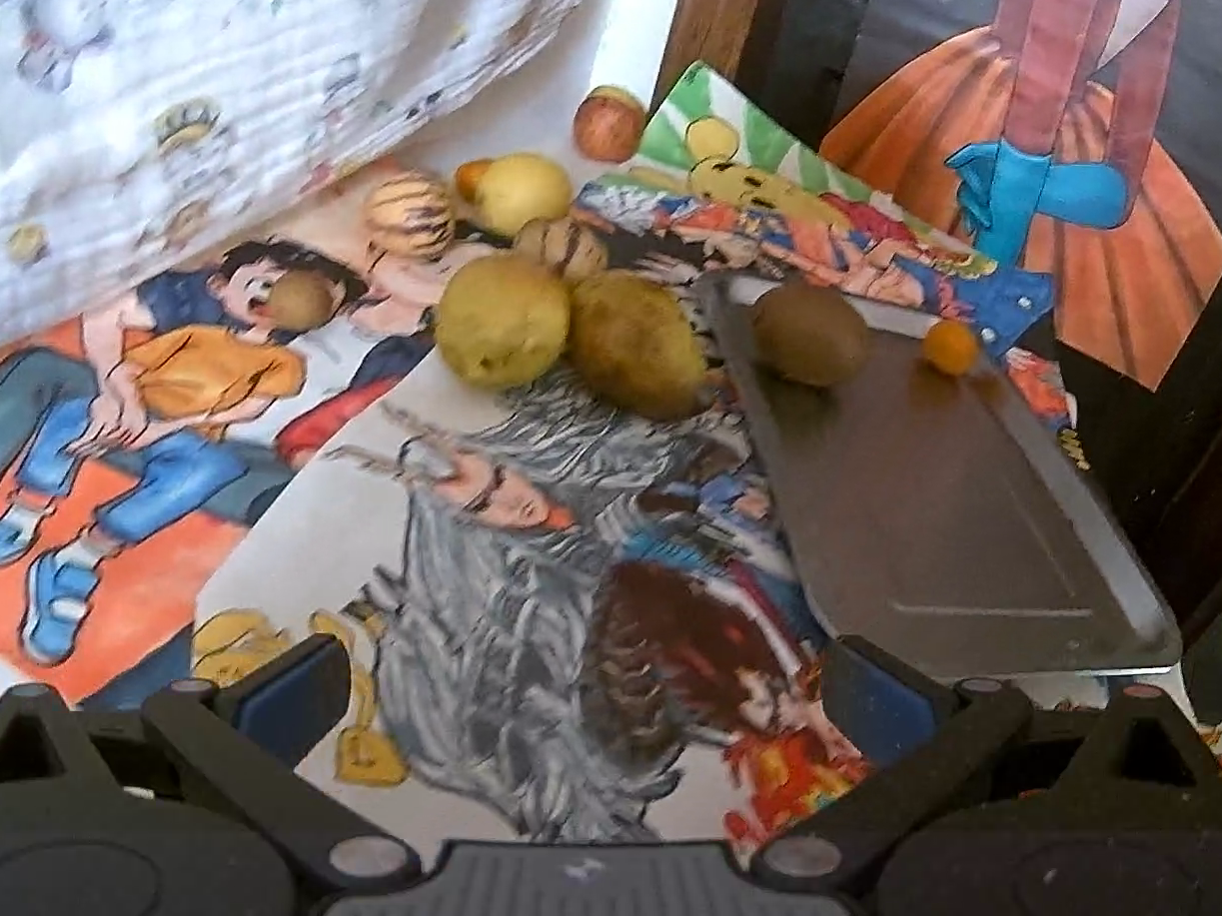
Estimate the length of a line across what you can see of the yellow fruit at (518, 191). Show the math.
True size ≈ 6.0 cm
Edge pixels: (474, 208), (566, 173)
Apparent size = √((566 - 474)² + (208 - 173)²) = 98 px
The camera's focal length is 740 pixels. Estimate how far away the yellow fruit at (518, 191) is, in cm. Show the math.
Distance = focal length · true size / apparent size = 740 · 6.0 / 98 = 45.3 cm
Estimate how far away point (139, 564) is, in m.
0.193
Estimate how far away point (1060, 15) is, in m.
0.647
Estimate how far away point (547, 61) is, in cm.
59.7
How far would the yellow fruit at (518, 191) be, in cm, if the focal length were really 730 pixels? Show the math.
Distance = focal length · true size / apparent size = 730 · 6.0 / 98 = 44.7 cm
